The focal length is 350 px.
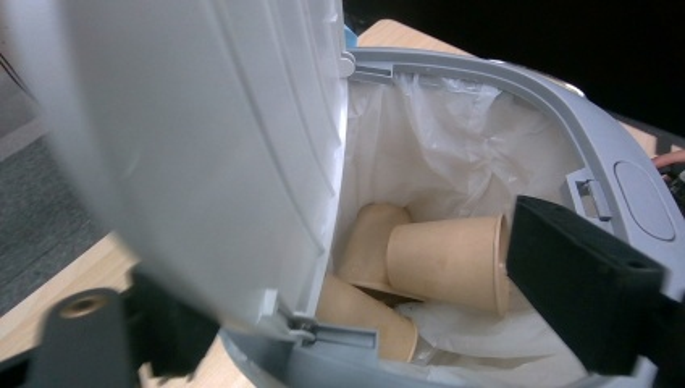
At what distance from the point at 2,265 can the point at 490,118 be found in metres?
1.38

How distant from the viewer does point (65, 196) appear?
115.9cm

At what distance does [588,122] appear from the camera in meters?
0.18

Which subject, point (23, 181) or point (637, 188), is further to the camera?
point (23, 181)

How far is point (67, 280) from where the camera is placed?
36.6 cm

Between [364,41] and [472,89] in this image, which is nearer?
[472,89]

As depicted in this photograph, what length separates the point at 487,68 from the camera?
22.0 cm

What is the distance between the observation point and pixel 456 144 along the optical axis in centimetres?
26.0

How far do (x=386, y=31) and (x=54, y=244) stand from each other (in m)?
1.15

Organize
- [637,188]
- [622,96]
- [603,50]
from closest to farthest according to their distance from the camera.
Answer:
1. [637,188]
2. [603,50]
3. [622,96]

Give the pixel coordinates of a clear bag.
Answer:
(453, 154)

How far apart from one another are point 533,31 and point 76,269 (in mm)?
1050

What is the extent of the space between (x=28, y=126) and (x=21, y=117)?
0.184ft

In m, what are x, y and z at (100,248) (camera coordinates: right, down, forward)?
(-0.270, 0.060, 0.388)

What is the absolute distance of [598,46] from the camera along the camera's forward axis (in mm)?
860

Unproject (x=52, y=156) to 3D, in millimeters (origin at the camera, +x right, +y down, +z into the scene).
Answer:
(-1040, -137, 1245)

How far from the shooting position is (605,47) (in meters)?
0.85

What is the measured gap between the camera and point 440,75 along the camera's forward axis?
235 millimetres
